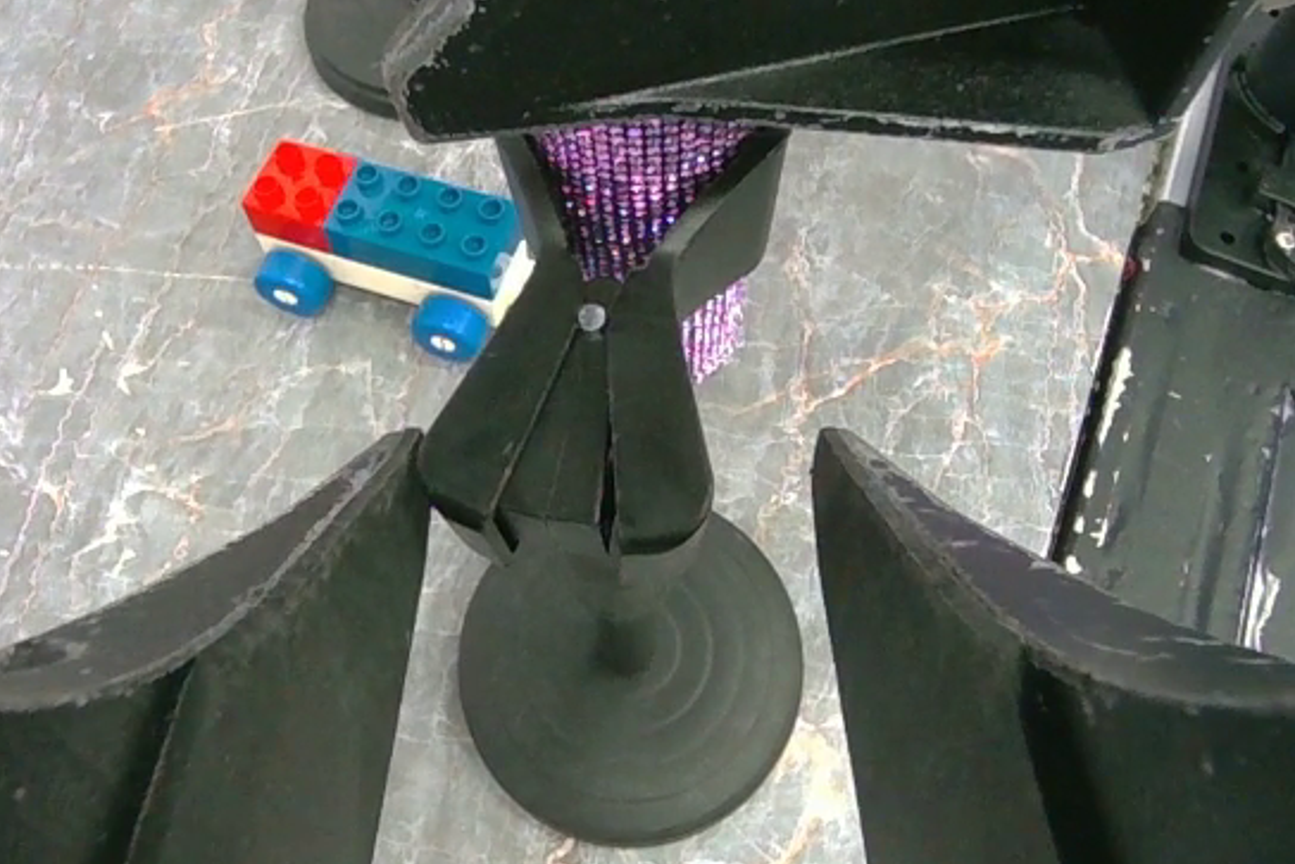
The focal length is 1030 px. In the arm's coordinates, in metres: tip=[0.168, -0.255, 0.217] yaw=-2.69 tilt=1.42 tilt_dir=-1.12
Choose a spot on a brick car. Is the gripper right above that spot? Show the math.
Brick car: at (384, 234)
Going straight down, the gripper lands at: (621, 450)
Offset right in the picture ≈ -0.085 m
Offset up in the picture ≈ 0.150 m
Picture right, in the arm's axes = (cos(yaw), sin(yaw)) = (cos(-2.69), sin(-2.69)) = (-0.900, -0.436)
Picture up, in the arm's axes = (-sin(yaw), cos(yaw)) = (0.436, -0.900)
Move = offset right × picture right + offset up × picture up = -0.085 × (-0.900, -0.436) + 0.150 × (0.436, -0.900) = (0.142, -0.098) m
Goal = tip + move = (0.168, -0.255) + (0.142, -0.098) = (0.310, -0.353) m
Distance to move = √(0.142² + (-0.098)²) = 0.173 m
Lined up (within 0.02 m)? 0.173 ≥ 0.02, so no
